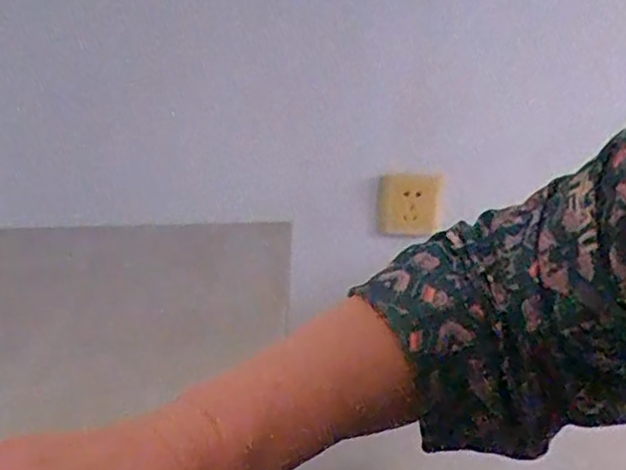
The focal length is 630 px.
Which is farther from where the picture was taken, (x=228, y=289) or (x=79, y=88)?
(x=228, y=289)

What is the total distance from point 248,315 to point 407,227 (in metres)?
0.253

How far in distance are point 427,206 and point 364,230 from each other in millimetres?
96

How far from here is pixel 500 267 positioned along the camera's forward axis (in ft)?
1.116

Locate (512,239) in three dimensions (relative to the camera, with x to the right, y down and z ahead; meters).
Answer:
(0.108, 0.003, 0.341)

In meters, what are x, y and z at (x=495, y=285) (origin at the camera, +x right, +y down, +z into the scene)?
(0.098, 0.027, 0.339)

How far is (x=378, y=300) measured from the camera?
339mm

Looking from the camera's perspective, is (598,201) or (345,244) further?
(345,244)

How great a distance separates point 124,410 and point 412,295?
575 millimetres

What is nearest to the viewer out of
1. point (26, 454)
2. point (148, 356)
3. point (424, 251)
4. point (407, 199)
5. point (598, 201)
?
point (26, 454)

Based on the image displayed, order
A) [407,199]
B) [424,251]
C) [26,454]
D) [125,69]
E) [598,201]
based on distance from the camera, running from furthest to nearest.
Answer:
1. [407,199]
2. [125,69]
3. [424,251]
4. [598,201]
5. [26,454]

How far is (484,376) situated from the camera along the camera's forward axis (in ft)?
1.129

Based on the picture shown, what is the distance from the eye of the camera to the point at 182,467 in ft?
0.847

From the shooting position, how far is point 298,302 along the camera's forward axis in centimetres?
88.4

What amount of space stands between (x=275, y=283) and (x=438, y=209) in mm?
253

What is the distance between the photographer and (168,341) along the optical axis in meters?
0.783

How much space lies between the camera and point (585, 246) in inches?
11.68

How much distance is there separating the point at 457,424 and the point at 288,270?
19.40 inches

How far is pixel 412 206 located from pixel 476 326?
0.548 m

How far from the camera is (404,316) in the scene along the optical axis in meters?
0.331

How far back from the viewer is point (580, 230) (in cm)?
30.2

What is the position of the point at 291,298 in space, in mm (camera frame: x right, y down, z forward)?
(-31, 88, 882)

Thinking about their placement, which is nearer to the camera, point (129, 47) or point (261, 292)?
point (129, 47)
